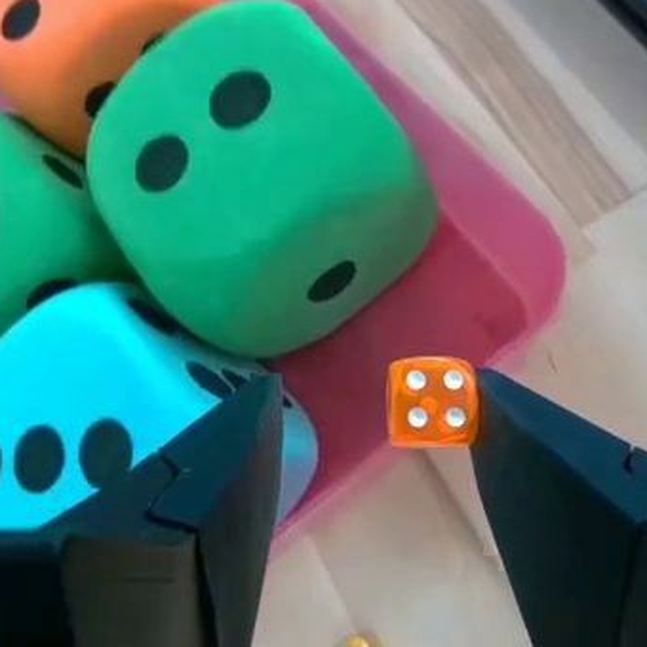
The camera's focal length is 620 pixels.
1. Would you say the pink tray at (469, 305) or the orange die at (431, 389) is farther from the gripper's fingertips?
the pink tray
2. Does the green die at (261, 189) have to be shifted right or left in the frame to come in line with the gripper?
right
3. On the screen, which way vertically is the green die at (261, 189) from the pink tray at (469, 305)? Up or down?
up
